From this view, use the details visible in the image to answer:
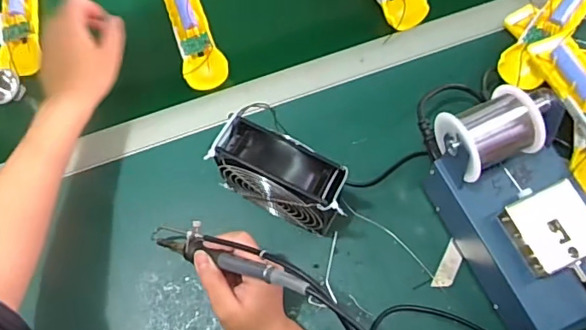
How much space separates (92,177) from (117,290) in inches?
5.07

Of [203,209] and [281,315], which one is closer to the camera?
[281,315]

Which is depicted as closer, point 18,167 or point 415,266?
point 18,167

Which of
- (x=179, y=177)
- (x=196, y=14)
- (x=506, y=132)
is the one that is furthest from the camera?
(x=196, y=14)

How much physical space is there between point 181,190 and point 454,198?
0.29m

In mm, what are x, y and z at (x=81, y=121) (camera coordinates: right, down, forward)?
(-212, -43, 489)

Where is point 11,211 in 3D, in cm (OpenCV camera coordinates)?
(-24.2, 4.0, 41.9)

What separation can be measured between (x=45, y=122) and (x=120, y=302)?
0.634 ft

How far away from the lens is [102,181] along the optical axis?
21.25 inches

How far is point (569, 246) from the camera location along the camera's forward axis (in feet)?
1.34

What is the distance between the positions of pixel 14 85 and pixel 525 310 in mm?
601

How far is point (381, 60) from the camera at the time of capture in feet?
1.91

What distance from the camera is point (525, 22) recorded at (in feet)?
1.85

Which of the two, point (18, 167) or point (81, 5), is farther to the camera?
point (81, 5)

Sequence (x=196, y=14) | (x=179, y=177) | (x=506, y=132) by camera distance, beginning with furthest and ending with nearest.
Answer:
(x=196, y=14) > (x=179, y=177) > (x=506, y=132)

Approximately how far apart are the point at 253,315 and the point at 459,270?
215 millimetres

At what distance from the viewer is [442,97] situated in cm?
55.3

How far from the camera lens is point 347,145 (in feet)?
1.83

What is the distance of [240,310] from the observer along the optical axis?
1.376 ft

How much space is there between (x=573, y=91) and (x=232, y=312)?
1.257 ft

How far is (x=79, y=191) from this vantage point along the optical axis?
1.770ft

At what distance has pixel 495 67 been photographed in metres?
0.54

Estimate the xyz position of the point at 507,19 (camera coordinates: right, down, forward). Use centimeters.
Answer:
(25.6, -17.3, 58.0)
